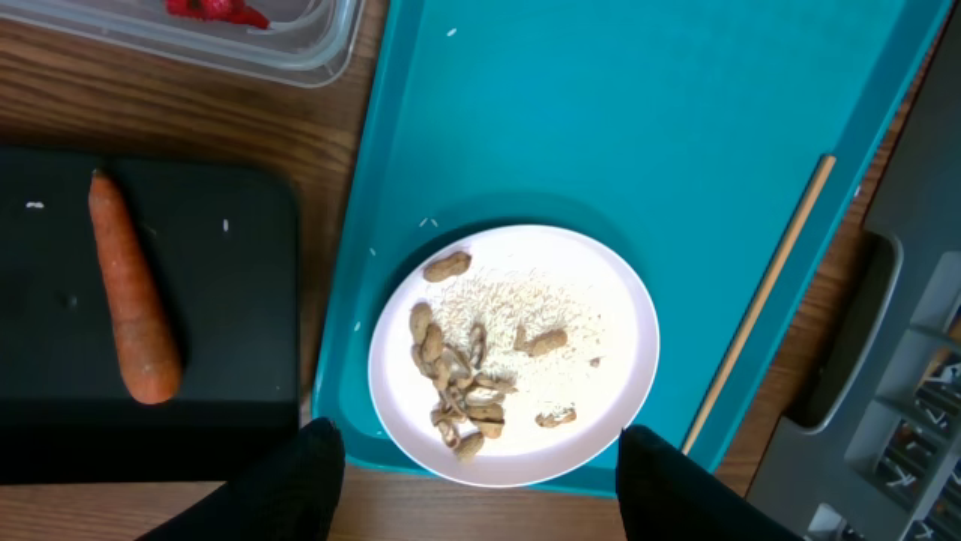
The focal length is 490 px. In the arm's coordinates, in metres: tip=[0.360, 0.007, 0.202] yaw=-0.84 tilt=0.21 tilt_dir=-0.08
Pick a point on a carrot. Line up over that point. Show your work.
Carrot: pixel (147, 355)
Going straight down, the gripper lands at: (425, 222)
Gap right in the picture ~ -0.154 m
Gap up in the picture ~ -0.065 m
Picture right, in the arm's axes = (cos(yaw), sin(yaw)) = (cos(-0.84), sin(-0.84)) = (0.667, -0.745)
Picture up, in the arm's axes = (-sin(yaw), cos(yaw)) = (0.745, 0.667)
Move = gap right * picture right + gap up * picture up = -0.154 * (0.667, -0.745) + (-0.065) * (0.745, 0.667) = (-0.151, 0.071) m
Goal = tip + move = (0.360, 0.007) + (-0.151, 0.071) = (0.209, 0.078) m
Length of the move = sqrt((-0.151)**2 + 0.071**2) = 0.167 m
Lined up to begin with (within 0.02 m)? 0.167 >= 0.02, so no
